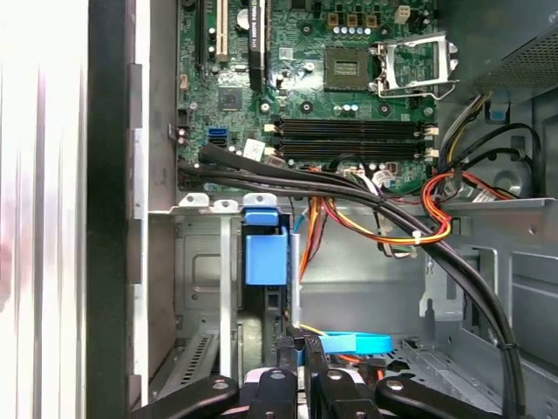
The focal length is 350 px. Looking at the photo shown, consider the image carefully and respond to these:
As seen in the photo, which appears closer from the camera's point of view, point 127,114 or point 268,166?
point 127,114

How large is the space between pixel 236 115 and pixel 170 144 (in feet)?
0.219

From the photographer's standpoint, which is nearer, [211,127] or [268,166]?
[268,166]

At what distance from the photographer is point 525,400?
203mm

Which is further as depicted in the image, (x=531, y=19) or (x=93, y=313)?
(x=531, y=19)

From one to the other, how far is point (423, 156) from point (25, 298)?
403 millimetres

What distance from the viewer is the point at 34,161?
328mm

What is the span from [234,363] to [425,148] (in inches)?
9.93

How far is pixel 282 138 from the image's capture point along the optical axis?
31.8 centimetres

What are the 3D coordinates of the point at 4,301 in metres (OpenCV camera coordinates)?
(-0.263, 0.084, 0.326)

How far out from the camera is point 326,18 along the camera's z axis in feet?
1.077

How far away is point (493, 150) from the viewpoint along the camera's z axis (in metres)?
0.342

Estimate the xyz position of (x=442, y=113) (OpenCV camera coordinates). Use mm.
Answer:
(163, -99, 342)

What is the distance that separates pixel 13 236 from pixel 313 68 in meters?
0.328

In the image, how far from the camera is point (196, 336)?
31.5 cm

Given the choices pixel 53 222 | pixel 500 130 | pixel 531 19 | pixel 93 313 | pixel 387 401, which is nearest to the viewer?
pixel 387 401

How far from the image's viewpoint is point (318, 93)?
326 millimetres

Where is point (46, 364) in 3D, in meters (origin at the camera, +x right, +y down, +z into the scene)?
(-0.224, 0.145, 0.328)

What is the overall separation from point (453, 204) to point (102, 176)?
26.6cm

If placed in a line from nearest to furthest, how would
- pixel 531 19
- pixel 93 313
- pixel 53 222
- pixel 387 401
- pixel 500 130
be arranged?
pixel 387 401 < pixel 93 313 < pixel 531 19 < pixel 500 130 < pixel 53 222

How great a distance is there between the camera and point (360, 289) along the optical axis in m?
0.344

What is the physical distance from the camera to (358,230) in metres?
0.255

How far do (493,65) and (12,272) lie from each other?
45.9cm
